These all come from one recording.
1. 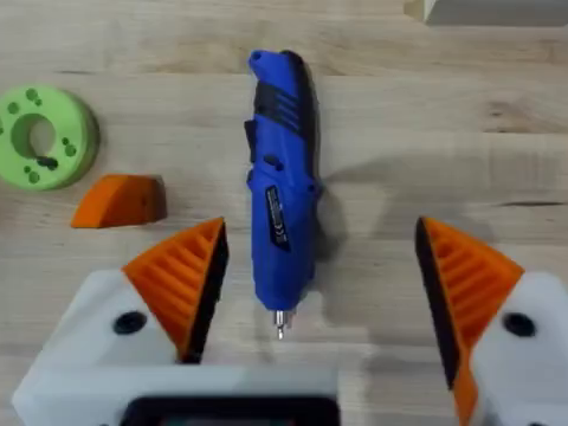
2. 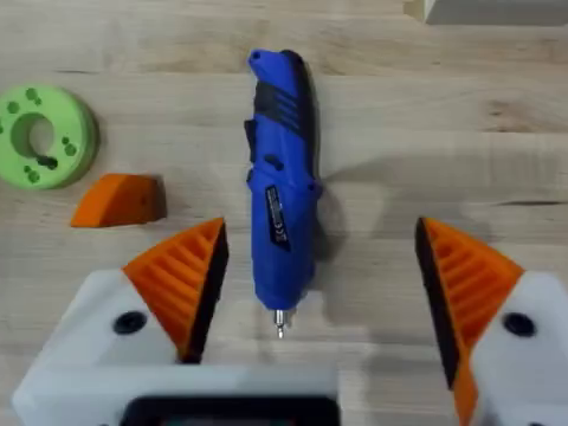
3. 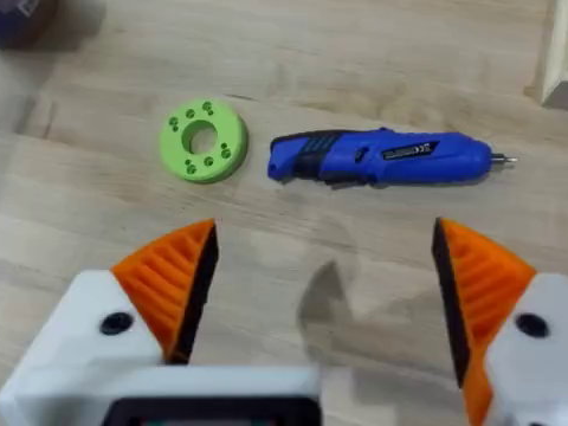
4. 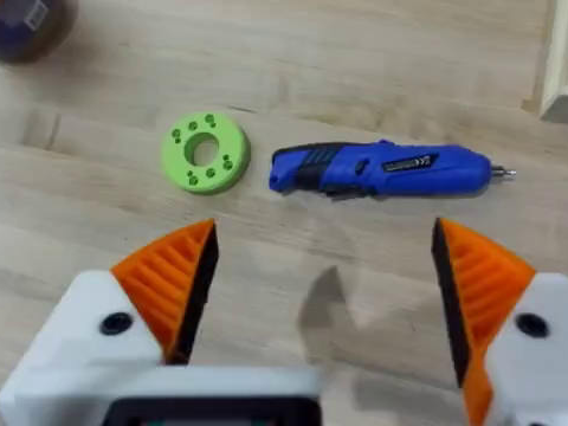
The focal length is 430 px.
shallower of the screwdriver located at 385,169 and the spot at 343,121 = the screwdriver located at 385,169
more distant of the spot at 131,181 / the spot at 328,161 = the spot at 131,181
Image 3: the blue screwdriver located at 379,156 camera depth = 15 inches
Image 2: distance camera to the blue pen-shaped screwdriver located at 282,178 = 13 inches
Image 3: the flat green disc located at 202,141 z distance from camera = 18 inches
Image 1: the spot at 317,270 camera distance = 14 inches
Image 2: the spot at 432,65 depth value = 14 inches
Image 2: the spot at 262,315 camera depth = 15 inches
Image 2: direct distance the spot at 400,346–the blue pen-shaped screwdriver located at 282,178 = 7 inches
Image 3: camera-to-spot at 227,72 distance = 19 inches
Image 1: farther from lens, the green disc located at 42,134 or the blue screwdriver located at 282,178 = the green disc
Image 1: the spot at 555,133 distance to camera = 13 inches
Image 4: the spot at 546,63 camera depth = 16 inches
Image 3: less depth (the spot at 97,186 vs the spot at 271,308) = the spot at 271,308
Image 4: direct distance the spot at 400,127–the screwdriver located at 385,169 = 3 inches
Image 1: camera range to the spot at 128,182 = 13 inches
